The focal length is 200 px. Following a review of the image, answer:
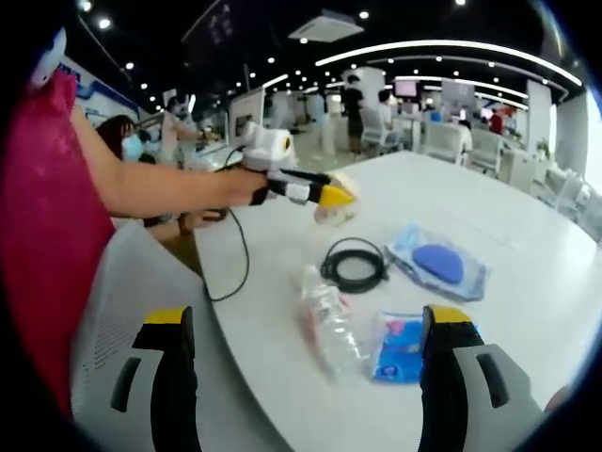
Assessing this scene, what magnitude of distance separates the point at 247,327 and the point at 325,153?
419.1 centimetres

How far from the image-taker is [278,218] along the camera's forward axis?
1.732 feet

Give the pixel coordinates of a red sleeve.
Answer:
[42, 245]

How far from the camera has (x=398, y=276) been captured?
31.1cm

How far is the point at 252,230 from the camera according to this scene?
49.7 centimetres

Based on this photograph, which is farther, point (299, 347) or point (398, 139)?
point (398, 139)

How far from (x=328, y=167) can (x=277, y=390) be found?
3.35 meters

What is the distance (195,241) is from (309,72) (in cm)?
565.7

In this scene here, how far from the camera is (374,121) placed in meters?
2.61

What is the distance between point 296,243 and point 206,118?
182.52 inches

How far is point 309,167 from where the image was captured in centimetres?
341.1

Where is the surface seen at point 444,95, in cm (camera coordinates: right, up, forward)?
(216.2, 196.3, 205.3)

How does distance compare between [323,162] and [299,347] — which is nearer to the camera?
[299,347]

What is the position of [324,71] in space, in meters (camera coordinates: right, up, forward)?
(0.521, 4.127, 4.303)

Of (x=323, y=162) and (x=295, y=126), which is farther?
(x=295, y=126)

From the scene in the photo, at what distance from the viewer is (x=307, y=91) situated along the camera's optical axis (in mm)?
4513

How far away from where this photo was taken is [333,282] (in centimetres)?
31.7

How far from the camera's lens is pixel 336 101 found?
3.56m
